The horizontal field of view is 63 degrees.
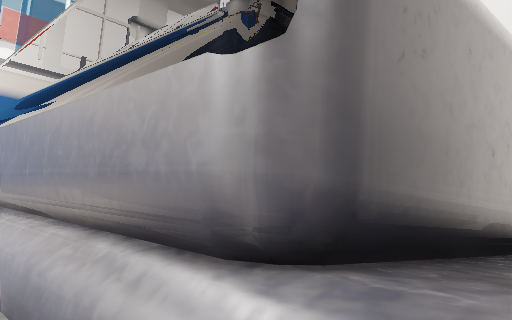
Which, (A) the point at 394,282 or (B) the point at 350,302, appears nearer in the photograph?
(B) the point at 350,302

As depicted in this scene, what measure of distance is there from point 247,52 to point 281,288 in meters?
0.223

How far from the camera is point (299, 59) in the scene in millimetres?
400

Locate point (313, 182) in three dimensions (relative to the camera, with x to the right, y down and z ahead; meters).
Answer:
(0.054, 0.021, 0.388)

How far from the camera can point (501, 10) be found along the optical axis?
302.1 cm

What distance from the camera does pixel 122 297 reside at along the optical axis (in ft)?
1.412

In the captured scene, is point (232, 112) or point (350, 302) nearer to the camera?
point (350, 302)

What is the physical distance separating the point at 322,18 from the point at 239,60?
3.54 inches

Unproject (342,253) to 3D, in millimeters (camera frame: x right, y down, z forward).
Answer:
(91, 99, 440)

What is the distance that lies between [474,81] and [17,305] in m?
0.749

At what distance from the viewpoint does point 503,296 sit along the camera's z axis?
33.7cm

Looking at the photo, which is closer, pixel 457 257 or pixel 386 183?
pixel 386 183

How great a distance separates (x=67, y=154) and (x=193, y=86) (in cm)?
36.7

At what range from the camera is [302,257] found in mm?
419

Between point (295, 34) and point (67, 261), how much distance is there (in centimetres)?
43.3

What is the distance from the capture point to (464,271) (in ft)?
1.619

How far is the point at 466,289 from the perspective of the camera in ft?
1.174

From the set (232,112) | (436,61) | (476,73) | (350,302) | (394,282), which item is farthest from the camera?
(476,73)

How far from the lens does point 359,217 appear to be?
16.72 inches

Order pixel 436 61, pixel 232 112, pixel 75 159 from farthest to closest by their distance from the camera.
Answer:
pixel 75 159 > pixel 436 61 > pixel 232 112

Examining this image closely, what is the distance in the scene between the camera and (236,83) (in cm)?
41.0

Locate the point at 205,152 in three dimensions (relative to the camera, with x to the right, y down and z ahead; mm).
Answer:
(-51, -8, 418)

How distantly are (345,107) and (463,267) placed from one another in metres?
0.292
